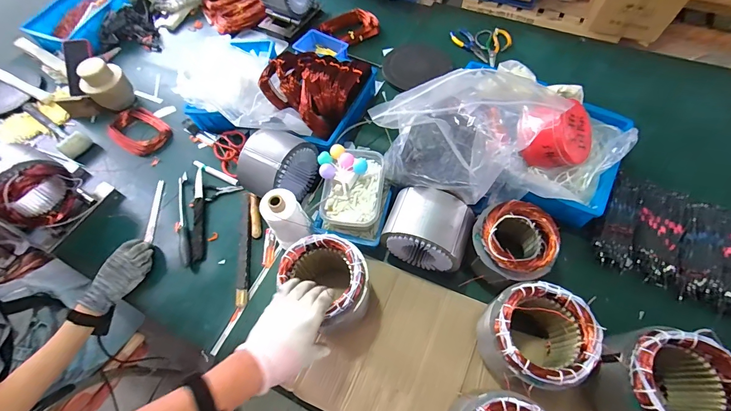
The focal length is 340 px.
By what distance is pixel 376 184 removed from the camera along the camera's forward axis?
72.5cm

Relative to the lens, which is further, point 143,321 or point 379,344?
point 143,321

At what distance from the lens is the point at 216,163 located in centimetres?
89.4

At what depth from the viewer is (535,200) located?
2.207 feet

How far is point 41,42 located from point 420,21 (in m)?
1.276

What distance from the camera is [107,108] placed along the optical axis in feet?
3.216

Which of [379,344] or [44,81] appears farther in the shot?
[44,81]

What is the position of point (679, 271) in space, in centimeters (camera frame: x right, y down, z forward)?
(61.3, 12.9, 66.8)

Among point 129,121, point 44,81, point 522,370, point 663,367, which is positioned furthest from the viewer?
point 44,81

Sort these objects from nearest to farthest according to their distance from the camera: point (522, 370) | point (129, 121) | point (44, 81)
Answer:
1. point (522, 370)
2. point (129, 121)
3. point (44, 81)

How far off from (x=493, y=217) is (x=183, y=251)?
0.671 meters

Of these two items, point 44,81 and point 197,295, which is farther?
point 44,81

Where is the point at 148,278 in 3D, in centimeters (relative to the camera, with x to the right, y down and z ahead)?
(-49.4, 16.7, 77.9)

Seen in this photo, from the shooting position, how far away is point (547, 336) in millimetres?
630

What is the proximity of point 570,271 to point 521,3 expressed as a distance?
7.290 ft

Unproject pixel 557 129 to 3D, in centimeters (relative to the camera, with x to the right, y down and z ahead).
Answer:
(37.6, -14.9, 66.9)

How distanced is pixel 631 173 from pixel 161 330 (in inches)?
51.12

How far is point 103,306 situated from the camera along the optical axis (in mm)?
713

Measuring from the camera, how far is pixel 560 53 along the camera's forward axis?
101.8 cm

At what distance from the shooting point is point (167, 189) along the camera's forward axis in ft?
2.838

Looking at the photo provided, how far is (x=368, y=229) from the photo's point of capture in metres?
0.727

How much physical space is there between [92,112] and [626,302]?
1.438m

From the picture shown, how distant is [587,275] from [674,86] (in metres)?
0.617
